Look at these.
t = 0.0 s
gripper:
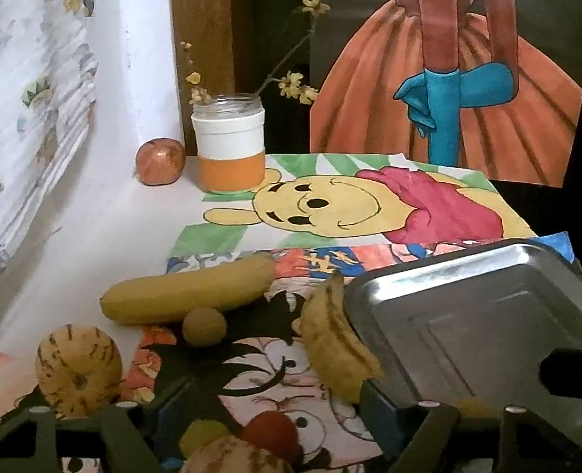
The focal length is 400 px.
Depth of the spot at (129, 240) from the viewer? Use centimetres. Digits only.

38.0

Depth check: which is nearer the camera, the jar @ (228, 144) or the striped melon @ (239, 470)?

striped melon

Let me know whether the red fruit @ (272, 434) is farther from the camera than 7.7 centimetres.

Yes.

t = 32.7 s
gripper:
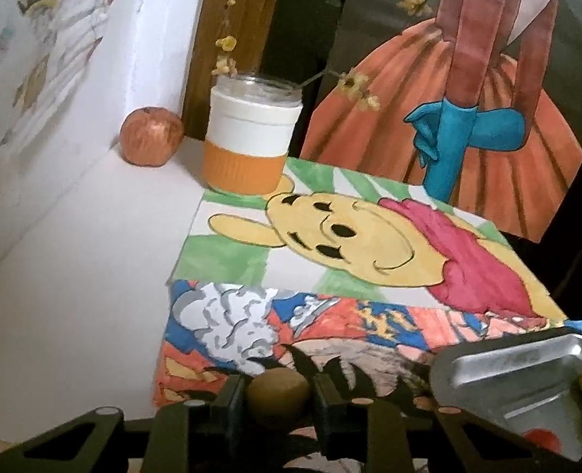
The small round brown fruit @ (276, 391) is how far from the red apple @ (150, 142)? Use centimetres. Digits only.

31.2

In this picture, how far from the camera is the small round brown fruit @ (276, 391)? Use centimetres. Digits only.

12.7

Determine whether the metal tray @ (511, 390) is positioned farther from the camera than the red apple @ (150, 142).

No.

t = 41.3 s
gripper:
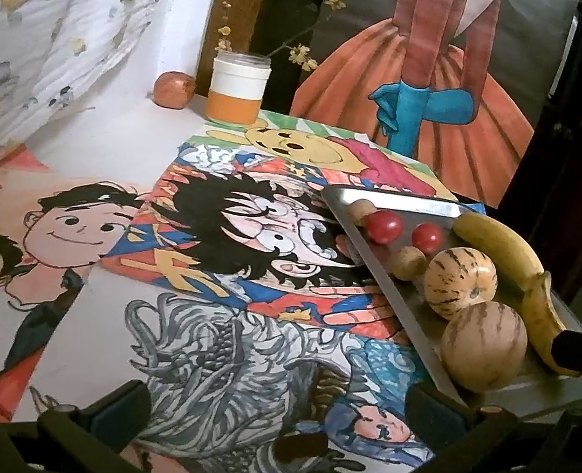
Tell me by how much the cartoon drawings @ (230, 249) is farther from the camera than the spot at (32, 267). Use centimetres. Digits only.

7.7

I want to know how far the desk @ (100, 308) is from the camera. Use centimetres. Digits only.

18.5

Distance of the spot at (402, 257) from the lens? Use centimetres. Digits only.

30.0

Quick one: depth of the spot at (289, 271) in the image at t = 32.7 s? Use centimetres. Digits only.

29.2

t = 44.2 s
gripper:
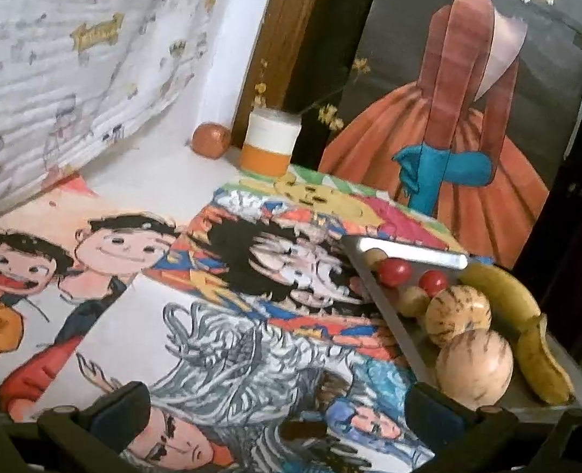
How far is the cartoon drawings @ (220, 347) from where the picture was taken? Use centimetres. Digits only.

21.8

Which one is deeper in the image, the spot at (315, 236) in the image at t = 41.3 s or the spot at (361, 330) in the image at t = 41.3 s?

spot at (315, 236) in the image at t = 41.3 s

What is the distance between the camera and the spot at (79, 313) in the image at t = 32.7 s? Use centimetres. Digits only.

20.1

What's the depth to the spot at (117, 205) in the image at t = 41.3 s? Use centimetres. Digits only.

29.0

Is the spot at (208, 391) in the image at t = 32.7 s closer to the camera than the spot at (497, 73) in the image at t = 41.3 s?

Yes.

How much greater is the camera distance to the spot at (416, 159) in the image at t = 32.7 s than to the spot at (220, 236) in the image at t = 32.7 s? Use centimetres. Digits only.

40.7

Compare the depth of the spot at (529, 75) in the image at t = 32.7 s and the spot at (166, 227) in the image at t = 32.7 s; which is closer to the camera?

spot at (166, 227) in the image at t = 32.7 s

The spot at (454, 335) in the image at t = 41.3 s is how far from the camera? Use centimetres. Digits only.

21.0

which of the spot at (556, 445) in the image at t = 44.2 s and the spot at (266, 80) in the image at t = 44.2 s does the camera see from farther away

spot at (266, 80) in the image at t = 44.2 s

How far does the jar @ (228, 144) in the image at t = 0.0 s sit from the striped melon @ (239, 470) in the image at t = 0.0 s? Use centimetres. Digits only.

37.1

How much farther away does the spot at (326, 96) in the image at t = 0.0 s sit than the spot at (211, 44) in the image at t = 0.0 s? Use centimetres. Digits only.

24.7

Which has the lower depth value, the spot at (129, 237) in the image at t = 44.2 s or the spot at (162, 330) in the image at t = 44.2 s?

spot at (162, 330) in the image at t = 44.2 s

